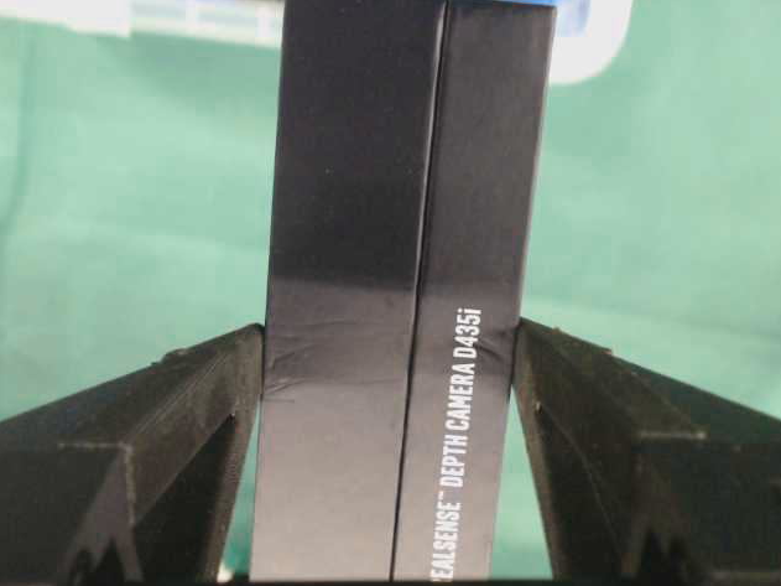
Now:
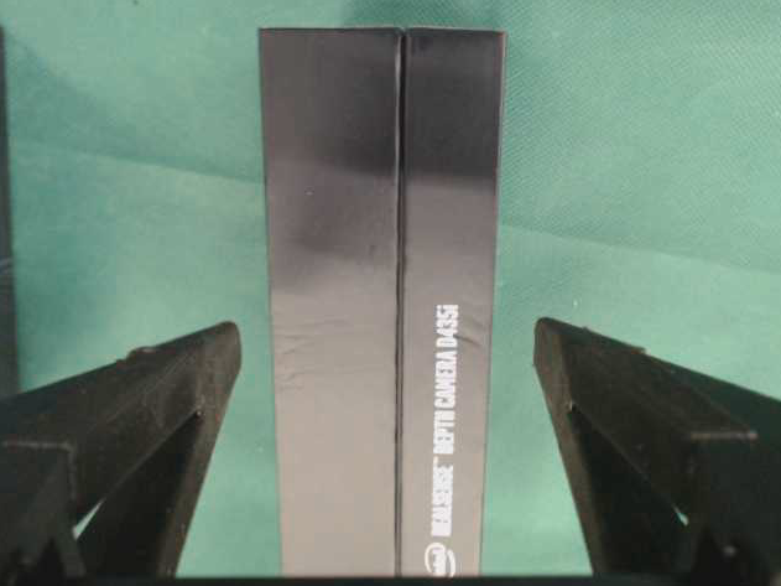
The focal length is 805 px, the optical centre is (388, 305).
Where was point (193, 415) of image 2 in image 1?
on the gripper
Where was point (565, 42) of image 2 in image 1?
hidden
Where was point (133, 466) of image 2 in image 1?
on the gripper
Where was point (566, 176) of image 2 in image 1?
hidden
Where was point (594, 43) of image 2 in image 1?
hidden
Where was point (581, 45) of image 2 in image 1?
hidden
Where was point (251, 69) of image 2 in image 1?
hidden
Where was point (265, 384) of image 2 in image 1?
hidden
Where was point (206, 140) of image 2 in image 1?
hidden
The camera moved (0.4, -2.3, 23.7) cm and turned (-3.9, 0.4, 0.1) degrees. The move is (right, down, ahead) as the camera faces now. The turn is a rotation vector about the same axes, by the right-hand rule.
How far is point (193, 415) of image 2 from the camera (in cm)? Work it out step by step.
Same point in image 1: it moves with the camera, so can't triangulate
Estimated depth ≈ 13.3 cm
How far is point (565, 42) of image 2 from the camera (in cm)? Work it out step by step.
Same point in image 1: hidden, so can't triangulate
Estimated depth ≈ 24.3 cm
